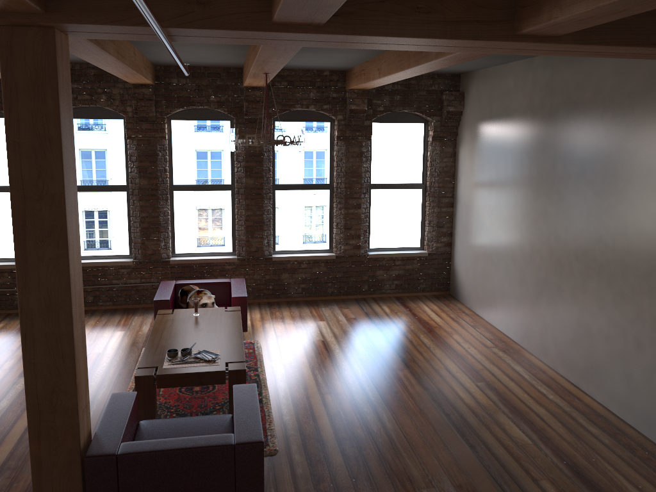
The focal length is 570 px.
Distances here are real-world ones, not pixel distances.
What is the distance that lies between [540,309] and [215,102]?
16.3 feet

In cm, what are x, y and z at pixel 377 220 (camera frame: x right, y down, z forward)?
(76, 0, 879)

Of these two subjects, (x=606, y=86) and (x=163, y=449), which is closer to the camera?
(x=163, y=449)

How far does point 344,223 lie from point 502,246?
2364 mm

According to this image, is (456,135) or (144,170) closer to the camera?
(144,170)

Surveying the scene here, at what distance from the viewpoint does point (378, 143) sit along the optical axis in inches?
340

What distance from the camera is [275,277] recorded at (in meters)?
8.46

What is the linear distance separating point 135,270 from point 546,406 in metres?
5.62

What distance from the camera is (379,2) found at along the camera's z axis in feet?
10.7

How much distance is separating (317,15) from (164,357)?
11.1 feet

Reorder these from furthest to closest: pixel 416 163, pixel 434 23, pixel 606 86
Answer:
pixel 416 163, pixel 606 86, pixel 434 23

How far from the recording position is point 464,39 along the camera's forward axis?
340 centimetres

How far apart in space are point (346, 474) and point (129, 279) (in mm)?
4968

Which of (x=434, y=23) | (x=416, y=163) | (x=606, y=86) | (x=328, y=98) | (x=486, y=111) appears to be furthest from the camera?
(x=416, y=163)

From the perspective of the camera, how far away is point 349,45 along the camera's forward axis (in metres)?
3.68

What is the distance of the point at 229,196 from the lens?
8.33 metres

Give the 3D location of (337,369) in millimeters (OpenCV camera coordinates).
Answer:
(100, 1613, 6094)

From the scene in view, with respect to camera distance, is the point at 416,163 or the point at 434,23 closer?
the point at 434,23

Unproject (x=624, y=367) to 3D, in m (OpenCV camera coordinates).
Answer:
(2.65, 1.32, 5.07)

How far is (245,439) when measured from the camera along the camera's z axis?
3.60 metres

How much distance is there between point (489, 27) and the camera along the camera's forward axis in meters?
3.41

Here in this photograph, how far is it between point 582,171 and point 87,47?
4.59 m

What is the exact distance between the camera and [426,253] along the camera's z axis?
883 cm
